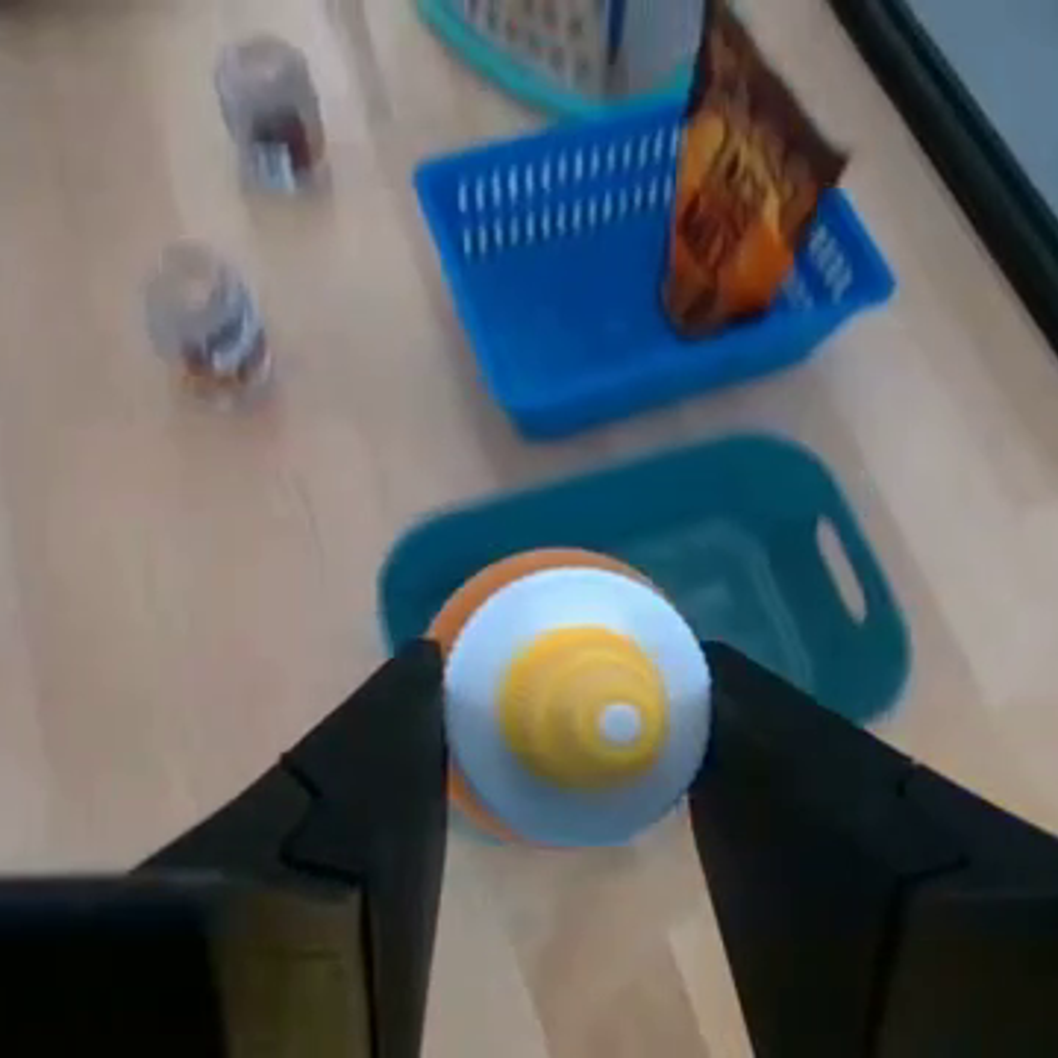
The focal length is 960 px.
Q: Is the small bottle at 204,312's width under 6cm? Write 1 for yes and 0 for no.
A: 1
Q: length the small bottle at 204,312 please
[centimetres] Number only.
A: 6.2
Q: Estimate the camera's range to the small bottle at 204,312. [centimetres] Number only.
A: 34.6
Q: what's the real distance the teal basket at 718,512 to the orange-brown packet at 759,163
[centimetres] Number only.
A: 12.3
